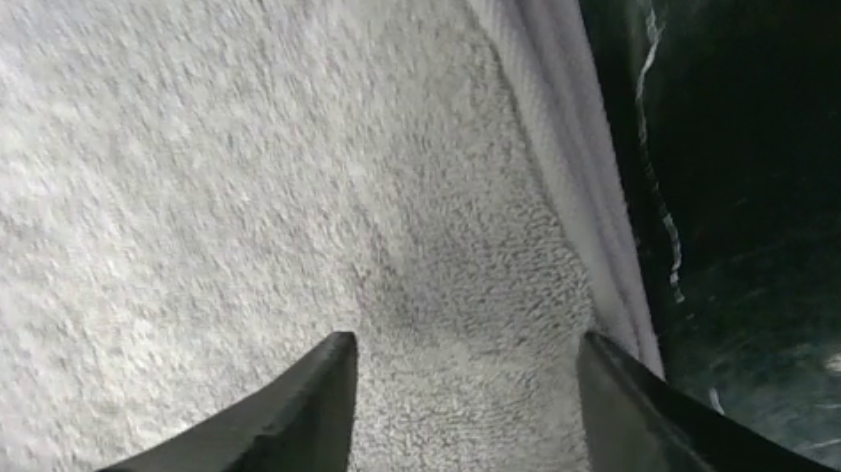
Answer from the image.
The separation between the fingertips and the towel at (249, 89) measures 3.3 inches.
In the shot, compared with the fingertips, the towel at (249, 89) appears higher.
